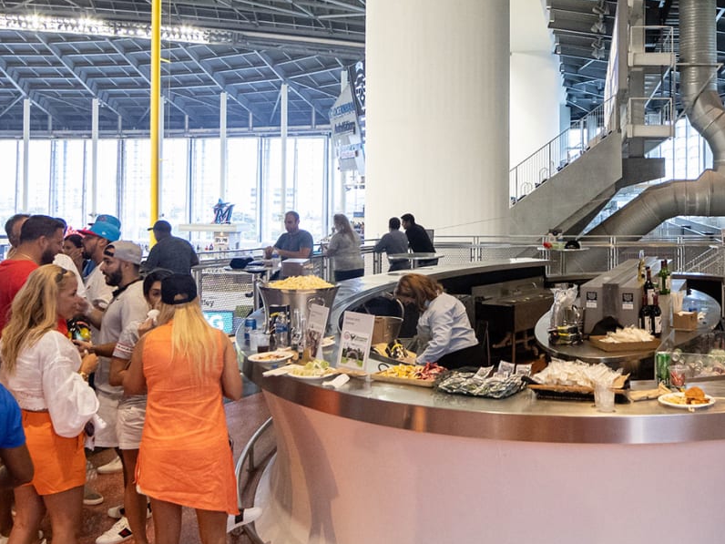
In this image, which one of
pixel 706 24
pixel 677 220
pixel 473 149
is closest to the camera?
pixel 473 149

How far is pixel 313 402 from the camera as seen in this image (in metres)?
3.59

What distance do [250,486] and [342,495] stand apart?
5.33ft

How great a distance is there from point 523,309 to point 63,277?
2.75 meters

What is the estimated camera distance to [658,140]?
649 inches

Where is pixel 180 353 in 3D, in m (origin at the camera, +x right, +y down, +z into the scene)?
(-0.67, 0.32, 3.35)

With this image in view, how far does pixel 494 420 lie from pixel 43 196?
4093cm

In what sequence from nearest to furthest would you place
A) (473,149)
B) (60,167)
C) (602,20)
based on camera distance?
(473,149) < (602,20) < (60,167)

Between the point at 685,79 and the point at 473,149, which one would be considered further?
the point at 685,79

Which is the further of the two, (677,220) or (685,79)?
(677,220)

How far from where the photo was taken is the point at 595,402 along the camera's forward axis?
118 inches

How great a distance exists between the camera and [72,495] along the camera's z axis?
3.60 meters

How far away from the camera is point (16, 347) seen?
3.46 meters

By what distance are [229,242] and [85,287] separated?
47.7ft

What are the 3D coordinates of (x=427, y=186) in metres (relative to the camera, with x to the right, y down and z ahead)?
(0.95, -1.14, 10.87)

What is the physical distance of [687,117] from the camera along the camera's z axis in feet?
57.3

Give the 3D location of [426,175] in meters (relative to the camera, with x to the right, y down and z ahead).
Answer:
(0.94, -1.29, 10.85)

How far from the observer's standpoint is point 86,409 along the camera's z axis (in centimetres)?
333

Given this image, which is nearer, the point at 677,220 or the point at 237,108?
the point at 677,220

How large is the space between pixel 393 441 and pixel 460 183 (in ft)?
25.7

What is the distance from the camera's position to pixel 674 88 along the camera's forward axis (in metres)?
21.5

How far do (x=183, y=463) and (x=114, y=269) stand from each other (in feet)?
8.01

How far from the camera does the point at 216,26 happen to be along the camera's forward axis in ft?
87.1
